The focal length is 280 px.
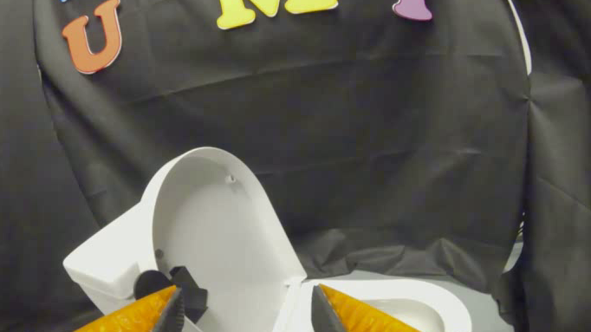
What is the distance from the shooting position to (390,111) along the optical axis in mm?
972

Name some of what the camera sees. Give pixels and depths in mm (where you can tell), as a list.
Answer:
- black cloth wall [297,126]: 1002 mm
- white toilet [436,312]: 459 mm
- small dark fitting [185,290]
- tank [107,264]: 247 mm

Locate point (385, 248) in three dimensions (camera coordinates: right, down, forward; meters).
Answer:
(0.418, 0.416, 1.172)

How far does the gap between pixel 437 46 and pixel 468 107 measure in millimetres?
278

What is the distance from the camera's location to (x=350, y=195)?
3.692 ft

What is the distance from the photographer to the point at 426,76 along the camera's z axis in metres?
0.887

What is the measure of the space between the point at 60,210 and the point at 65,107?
0.575 meters

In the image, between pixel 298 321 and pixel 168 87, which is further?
pixel 168 87

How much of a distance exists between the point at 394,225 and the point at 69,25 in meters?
1.787

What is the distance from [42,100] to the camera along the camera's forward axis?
0.854 metres

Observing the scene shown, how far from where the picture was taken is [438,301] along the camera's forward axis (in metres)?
0.480

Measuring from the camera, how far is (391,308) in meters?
0.524

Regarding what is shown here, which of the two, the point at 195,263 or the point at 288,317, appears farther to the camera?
the point at 288,317

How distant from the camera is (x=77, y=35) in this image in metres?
0.788

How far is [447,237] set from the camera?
3.554 ft

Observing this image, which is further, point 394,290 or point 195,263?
point 394,290

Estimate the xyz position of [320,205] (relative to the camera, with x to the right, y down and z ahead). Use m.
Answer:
(0.105, 0.188, 1.154)

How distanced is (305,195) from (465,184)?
2.268ft
